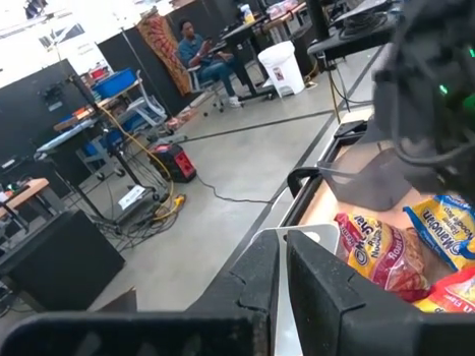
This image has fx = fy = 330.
how long is the thing, the white bin at (277, 59)
Report lengths in centimeters.
=> 71.7 centimeters
The blue-and-yellow packet at (447, 223) vs the white bin at (277, 59), which is nearer the lens?
=> the blue-and-yellow packet
The white bin at (277, 59) less wide than 30 centimeters? True or false?
=> false
How far is the chicken packet at (383, 247) from where the picture was taken? Report lengths in centimeters.
=> 40.9 centimeters
